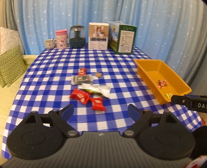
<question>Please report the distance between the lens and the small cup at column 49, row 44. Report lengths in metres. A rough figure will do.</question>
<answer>0.61 metres</answer>
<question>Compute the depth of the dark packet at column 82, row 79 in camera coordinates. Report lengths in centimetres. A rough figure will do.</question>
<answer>37 centimetres</answer>
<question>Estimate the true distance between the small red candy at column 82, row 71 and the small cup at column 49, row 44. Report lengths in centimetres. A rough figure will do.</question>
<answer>43 centimetres</answer>
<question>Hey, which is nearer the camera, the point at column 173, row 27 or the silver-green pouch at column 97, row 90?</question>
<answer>the silver-green pouch at column 97, row 90</answer>
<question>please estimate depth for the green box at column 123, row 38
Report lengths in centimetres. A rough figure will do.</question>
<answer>55 centimetres</answer>
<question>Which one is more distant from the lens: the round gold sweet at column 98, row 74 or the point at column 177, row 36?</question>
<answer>the point at column 177, row 36</answer>
